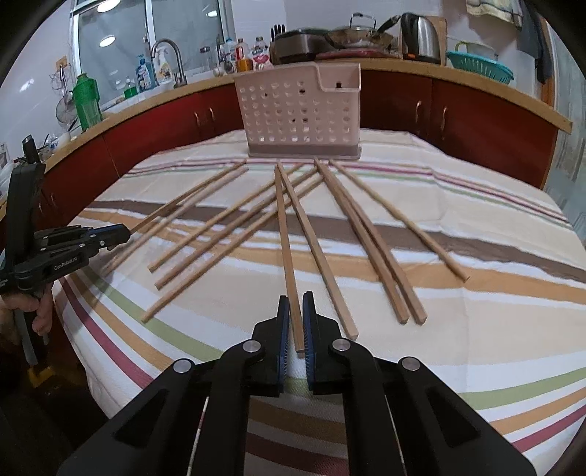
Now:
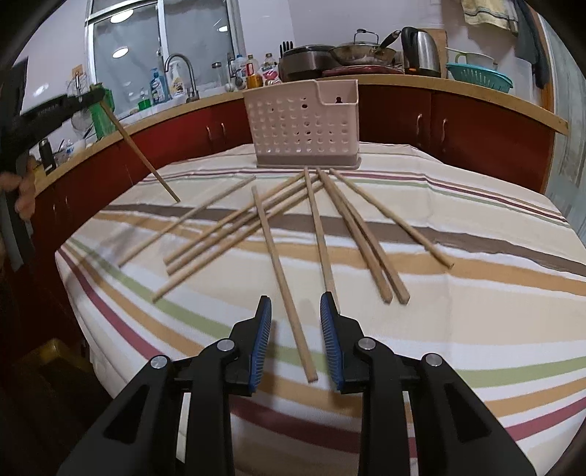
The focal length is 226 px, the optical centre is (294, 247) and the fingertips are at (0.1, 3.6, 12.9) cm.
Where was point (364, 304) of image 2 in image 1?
[378, 325]
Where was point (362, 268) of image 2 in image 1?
[373, 282]
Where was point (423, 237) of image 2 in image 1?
[436, 244]
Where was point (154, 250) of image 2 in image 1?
[139, 257]
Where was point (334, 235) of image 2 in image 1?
[340, 241]
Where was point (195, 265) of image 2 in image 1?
[187, 277]
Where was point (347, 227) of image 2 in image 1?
[354, 231]
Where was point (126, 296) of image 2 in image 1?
[114, 313]
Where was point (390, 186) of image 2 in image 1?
[396, 181]
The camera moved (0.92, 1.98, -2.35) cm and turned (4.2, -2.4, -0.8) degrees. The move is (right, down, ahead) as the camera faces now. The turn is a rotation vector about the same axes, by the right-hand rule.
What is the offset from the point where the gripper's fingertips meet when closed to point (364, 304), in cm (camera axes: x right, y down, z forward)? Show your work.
Same point in image 1: (378, 325)
Lens distortion: too large to triangulate
Estimated depth: about 14.3 cm
Right of the camera: about 4.7 cm
Down from the camera: about 3.9 cm
Offset = (right, down, depth) - fingertips = (4.7, 3.9, 14.3) - (0.1, 3.6, 12.9) = (4.6, 0.3, 1.4) cm
Between the fingers? maybe
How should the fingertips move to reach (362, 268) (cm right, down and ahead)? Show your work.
Same point in image 1: (373, 282)
Lens distortion: small
Corrected for the turn = (373, 282) rotated by (-4.2, 2.4, 0.8) degrees = (384, 301)
Parallax in y = 301 - 268 = 33 px
Pixels from centre = 301 - 247 = 54 px
Depth = (focal length * move down - pixels from centre * move ahead) / parallax = (226 * 1.98 - 54 * (-2.35)) / 33 = (447.48 - (-126.9)) / 33 = 574.38 / 33 = 17.4 cm
Right of the camera: about 5.4 cm
Down from the camera: about 1.7 cm
Offset = (right, down, depth) - fingertips = (5.4, 1.7, 17.4) - (0.1, 3.6, 12.9) = (5.3, -1.9, 4.5) cm
Between the fingers? no
